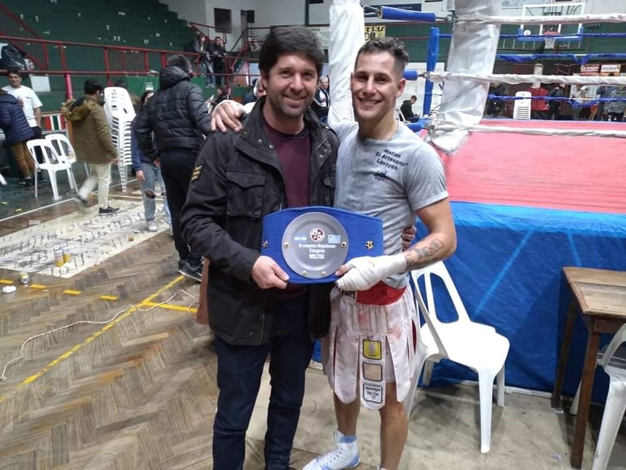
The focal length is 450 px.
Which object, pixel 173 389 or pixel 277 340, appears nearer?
pixel 277 340

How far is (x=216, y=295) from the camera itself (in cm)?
131

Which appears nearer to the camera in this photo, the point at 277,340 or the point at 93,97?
the point at 277,340

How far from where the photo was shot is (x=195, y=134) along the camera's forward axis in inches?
120

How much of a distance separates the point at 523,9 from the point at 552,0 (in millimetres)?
607

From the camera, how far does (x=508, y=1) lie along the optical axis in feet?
27.2

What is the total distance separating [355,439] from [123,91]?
543 cm

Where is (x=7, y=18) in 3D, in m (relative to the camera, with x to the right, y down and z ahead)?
(-5.39, -3.82, 8.01)

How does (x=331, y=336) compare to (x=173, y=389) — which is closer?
(x=331, y=336)

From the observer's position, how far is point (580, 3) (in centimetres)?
599

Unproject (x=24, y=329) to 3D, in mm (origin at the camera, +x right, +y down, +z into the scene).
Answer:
(-1682, 551, 2648)

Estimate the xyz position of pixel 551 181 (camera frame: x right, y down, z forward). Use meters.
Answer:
(1.24, -0.28, 2.36)

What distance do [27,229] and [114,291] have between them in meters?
1.82

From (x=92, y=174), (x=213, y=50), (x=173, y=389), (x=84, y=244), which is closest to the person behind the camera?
(x=173, y=389)

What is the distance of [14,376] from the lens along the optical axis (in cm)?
223

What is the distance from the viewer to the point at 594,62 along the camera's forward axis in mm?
10578

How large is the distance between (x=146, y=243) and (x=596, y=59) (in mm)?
11360

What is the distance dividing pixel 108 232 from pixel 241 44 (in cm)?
1382

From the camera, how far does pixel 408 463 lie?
66.7 inches

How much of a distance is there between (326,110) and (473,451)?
112 inches

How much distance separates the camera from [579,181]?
2.34 meters

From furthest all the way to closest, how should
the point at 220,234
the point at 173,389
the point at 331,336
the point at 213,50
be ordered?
the point at 213,50, the point at 173,389, the point at 331,336, the point at 220,234

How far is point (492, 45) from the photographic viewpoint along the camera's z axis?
2.21m
